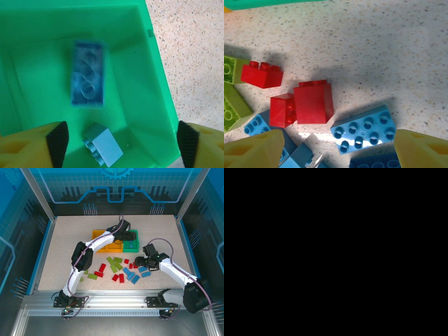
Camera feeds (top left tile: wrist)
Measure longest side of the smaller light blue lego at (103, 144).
4.3 centimetres
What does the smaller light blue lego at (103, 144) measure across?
2.4 centimetres
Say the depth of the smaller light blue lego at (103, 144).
15.4 centimetres
